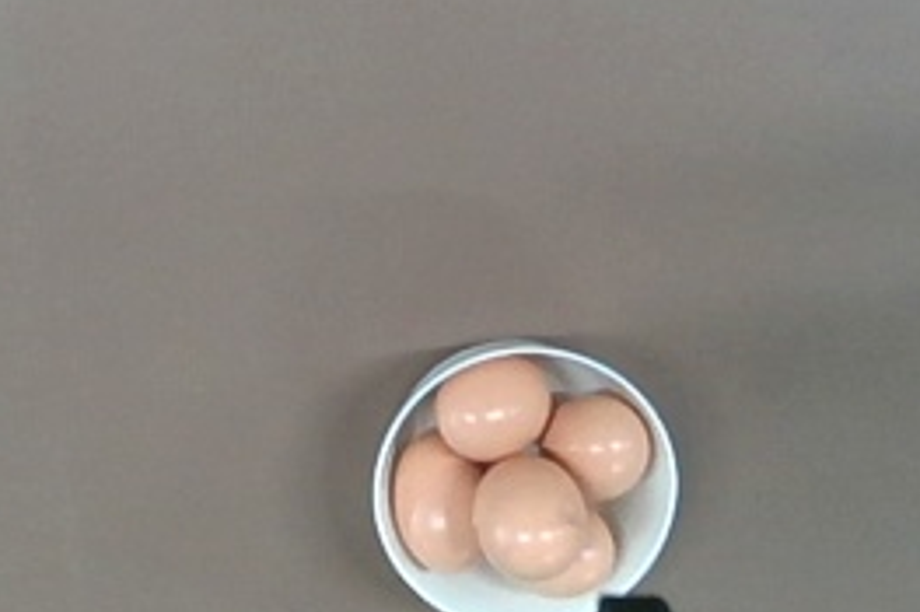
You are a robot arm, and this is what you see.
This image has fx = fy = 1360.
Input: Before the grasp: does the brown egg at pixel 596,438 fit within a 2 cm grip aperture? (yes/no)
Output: No.
